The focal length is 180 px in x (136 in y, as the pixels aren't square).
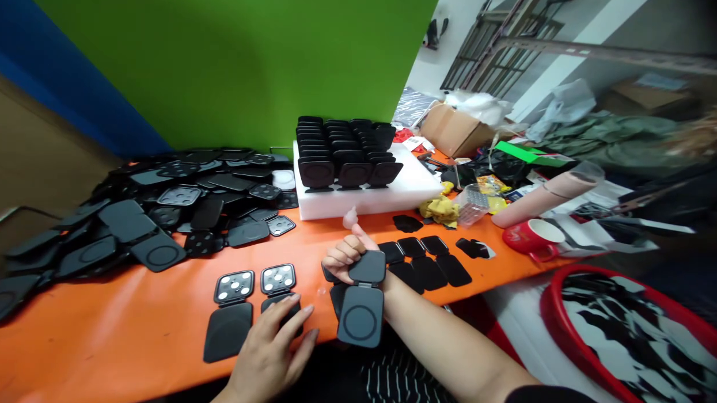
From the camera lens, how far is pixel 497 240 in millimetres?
491

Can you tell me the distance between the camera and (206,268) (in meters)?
0.34

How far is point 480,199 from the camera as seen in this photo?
1.576 ft

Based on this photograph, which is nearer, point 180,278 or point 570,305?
point 180,278

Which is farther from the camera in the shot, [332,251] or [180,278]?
[180,278]

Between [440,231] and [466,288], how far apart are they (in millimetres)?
176

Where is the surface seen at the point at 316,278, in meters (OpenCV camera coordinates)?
(-0.083, 0.201, 0.359)

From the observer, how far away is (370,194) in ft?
1.31

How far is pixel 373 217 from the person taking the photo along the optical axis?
488 mm

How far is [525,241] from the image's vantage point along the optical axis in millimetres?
439

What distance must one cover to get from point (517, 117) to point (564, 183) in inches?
71.91

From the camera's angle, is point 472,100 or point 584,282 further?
point 472,100

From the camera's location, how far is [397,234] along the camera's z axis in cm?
46.4

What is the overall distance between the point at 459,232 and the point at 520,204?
0.19 meters

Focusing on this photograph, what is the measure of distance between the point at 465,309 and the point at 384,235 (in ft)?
2.37

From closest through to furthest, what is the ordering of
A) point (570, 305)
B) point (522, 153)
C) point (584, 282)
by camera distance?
point (570, 305) < point (584, 282) < point (522, 153)

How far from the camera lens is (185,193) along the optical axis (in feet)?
1.25

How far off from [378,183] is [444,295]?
331mm

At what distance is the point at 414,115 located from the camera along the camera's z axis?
100.0cm

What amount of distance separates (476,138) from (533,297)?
72.1cm

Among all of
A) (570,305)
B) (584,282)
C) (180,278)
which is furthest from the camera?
(584,282)

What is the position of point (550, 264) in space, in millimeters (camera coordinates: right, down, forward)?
(490, 214, 452)

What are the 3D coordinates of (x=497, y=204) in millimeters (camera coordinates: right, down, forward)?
(357, 10, 458)
